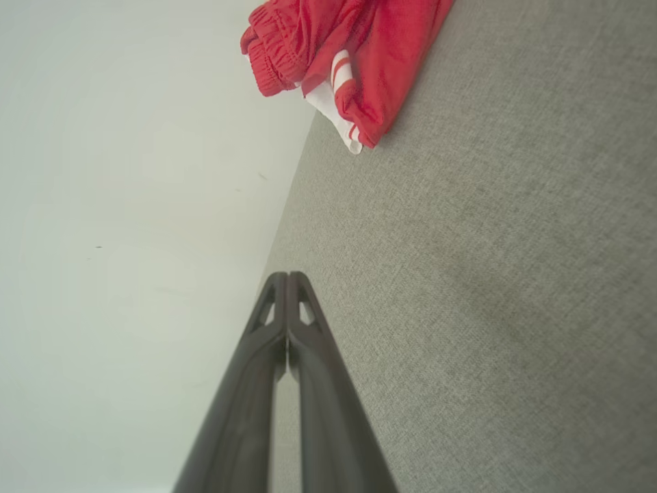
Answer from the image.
d(the spot at pixel (595, 302), the spot at pixel (44, 404)) (inches): 36.5
the spot at pixel (608, 270) vs the spot at pixel (521, 102) farther: spot at pixel (521, 102)
the spot at pixel (595, 302)/the spot at pixel (44, 404) closer to camera: spot at pixel (595, 302)
distance camera to the spot at pixel (96, 453) (inches): 30.0
the spot at pixel (55, 393) distance from lens (inches): 25.1
